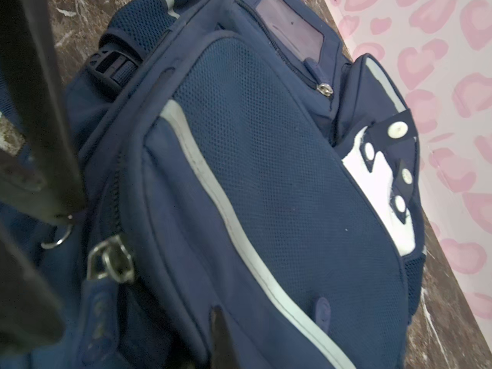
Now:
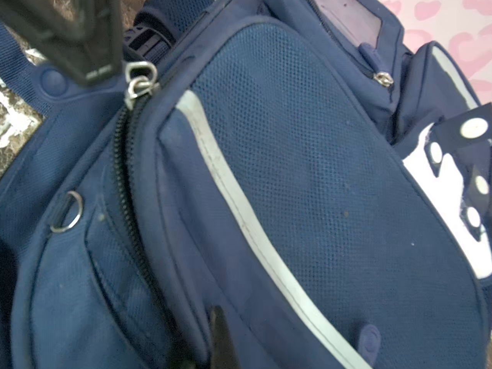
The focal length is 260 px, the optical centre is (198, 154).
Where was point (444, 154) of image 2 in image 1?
[376, 152]
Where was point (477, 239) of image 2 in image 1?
[403, 222]
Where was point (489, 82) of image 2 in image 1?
[430, 92]
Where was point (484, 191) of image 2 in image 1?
[409, 181]
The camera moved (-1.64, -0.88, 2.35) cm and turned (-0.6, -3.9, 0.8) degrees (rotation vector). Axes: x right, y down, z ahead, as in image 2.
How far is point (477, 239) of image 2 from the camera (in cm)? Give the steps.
In image 1: (403, 222)
Lens distortion: small, but non-square pixels can throw off triangulation
Estimated depth ≈ 19.3 cm
